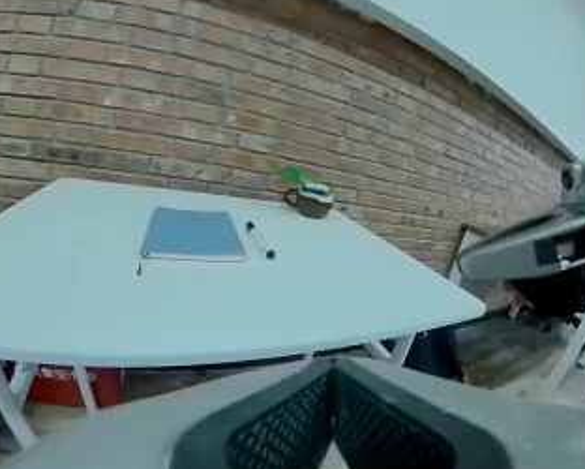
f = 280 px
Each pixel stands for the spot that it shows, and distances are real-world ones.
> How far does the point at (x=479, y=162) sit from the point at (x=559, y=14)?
113.0 cm
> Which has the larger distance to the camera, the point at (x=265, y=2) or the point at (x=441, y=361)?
the point at (x=441, y=361)
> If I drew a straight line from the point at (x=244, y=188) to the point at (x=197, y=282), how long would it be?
61.2 cm
